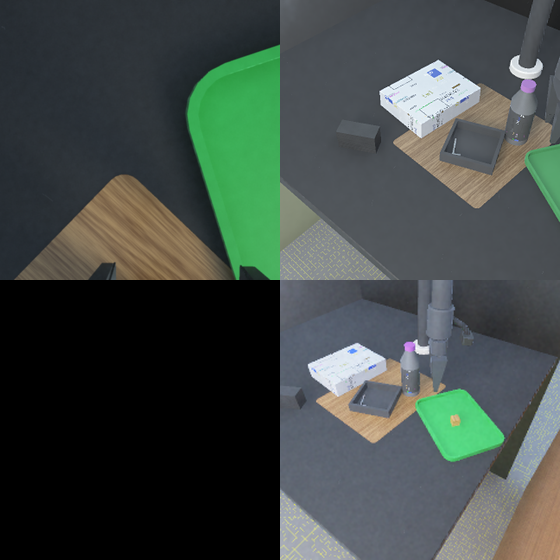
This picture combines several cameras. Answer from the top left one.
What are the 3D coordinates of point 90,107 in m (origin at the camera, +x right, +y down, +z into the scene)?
(-0.029, -0.019, 0.167)

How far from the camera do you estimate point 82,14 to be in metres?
0.161

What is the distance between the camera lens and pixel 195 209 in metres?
0.169

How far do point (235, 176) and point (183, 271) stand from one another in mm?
65

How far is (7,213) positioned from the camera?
17.7 centimetres

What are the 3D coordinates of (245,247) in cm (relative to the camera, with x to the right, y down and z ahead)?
(6.0, 6.1, 16.5)

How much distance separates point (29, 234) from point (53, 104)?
0.263ft

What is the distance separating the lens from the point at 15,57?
0.166 meters

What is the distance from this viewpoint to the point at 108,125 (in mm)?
167

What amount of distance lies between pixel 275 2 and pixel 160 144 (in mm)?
98

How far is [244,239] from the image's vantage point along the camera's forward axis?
165mm

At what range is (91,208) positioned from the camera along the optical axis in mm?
173

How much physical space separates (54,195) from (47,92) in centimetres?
6.1

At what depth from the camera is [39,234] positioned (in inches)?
6.98

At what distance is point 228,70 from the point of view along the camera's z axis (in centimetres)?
14.6

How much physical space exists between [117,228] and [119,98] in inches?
3.02

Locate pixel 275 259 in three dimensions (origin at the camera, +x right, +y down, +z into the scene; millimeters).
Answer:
(78, 69, 165)
